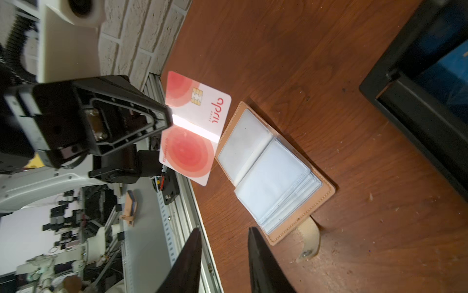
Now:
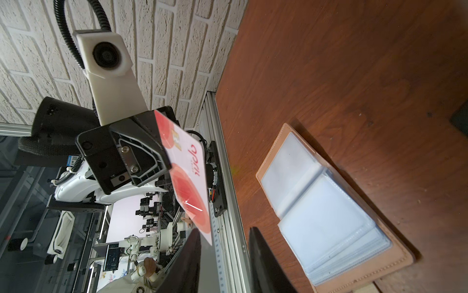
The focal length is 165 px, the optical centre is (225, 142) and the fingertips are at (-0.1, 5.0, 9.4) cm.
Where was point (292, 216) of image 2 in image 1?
[248, 181]
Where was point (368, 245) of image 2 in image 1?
[306, 188]
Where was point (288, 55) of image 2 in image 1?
[242, 40]
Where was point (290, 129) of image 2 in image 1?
[246, 106]
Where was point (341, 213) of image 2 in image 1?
[286, 168]
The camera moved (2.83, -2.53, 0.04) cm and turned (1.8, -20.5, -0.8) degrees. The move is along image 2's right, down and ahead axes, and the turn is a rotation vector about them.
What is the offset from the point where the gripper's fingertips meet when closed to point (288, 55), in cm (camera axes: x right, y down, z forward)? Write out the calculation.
Same point in image 1: (242, 40)
Lens distortion: small
Without the rotation = (242, 40) rotated by (-1.8, 20.5, 0.8) degrees = (307, 37)
Parallax in x = 307 − 288 = 19 px
Pixels from centre = 307 − 225 = 82 px
Depth = (focal length × move right − pixels from centre × move ahead) ÷ parallax = (165 × 2.83 − 82 × 0.04) ÷ 19 = (466.95 − 3.28) ÷ 19 = 463.67 ÷ 19 = 24.4 cm
Right of the camera ≈ 9.4 cm
Down from the camera ≈ -12.1 cm
From the fingertips = (right, down, depth) − fingertips = (9.4, -12.1, 24.4) − (-0.1, 5.0, 9.4) = (9.5, -17.1, 15.0) cm
Between the fingers? no
